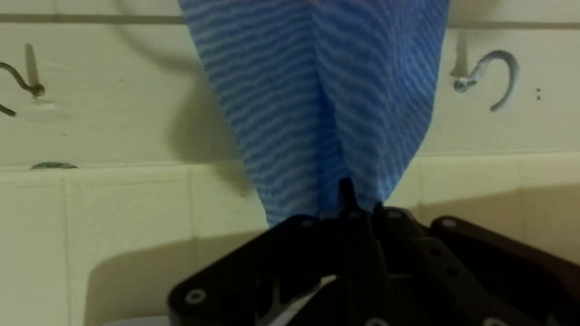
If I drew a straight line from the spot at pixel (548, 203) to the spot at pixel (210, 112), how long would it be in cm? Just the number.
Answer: 26.9
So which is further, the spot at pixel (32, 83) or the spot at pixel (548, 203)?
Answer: spot at pixel (548, 203)
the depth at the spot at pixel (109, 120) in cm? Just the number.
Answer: 21.0
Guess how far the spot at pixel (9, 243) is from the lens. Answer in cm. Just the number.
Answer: 22.0
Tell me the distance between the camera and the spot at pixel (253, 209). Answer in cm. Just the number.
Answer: 24.1
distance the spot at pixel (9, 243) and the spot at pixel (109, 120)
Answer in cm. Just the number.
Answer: 10.8
